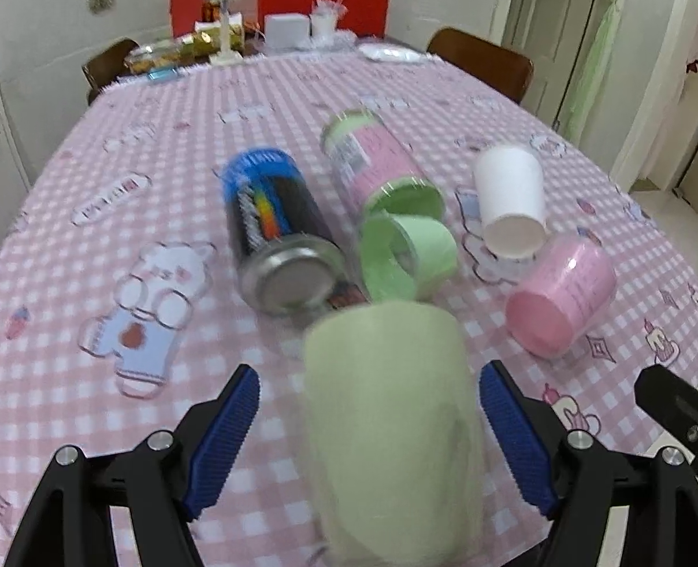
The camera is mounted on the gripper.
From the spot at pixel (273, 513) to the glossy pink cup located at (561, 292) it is 20.2 centimeters.
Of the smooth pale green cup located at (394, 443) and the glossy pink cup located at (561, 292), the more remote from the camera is the glossy pink cup.
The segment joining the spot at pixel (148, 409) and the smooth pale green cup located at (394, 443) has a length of 15.0 centimeters.
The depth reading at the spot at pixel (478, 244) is 29.1 centimeters.
